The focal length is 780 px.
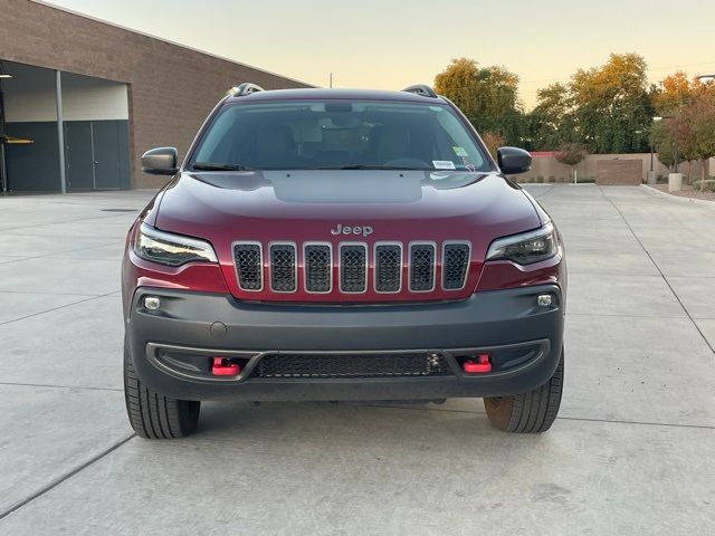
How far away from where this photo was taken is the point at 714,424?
4.05m

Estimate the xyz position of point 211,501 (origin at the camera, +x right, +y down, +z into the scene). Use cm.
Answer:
(-58, 93, 309)

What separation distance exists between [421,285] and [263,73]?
44.8m

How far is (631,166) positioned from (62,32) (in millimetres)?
35145

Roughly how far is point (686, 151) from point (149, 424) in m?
43.0

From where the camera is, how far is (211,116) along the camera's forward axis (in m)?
4.86

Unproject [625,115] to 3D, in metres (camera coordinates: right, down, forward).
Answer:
(25.56, -14.57, 74.50)

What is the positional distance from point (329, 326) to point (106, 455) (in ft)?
4.42

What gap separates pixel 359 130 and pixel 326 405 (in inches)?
65.3

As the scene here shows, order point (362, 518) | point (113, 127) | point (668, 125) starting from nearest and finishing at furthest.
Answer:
point (362, 518) < point (113, 127) < point (668, 125)

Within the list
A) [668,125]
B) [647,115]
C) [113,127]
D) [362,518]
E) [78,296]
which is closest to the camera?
[362,518]

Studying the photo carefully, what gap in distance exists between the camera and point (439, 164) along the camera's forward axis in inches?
176

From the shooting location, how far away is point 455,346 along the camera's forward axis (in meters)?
3.06

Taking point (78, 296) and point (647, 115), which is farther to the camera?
point (647, 115)

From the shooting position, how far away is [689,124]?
131ft

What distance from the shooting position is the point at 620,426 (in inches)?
159

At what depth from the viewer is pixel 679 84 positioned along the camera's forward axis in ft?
257

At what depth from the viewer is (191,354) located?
10.2 ft

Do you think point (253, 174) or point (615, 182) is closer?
point (253, 174)

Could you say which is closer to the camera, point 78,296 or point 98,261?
point 78,296

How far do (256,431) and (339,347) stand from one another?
1.09 m

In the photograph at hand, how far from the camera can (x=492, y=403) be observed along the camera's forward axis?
391 centimetres

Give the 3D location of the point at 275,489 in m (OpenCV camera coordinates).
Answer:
(-0.34, 0.91, 3.21)
